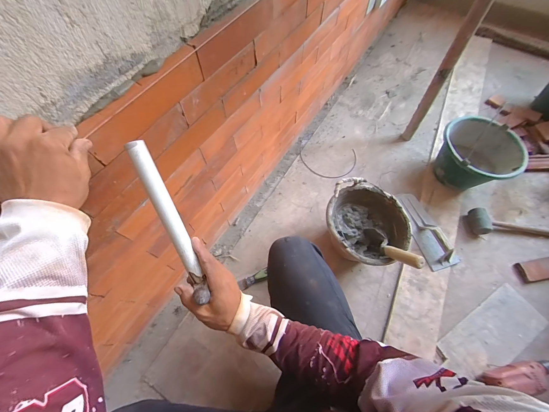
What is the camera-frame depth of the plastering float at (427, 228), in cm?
88.8
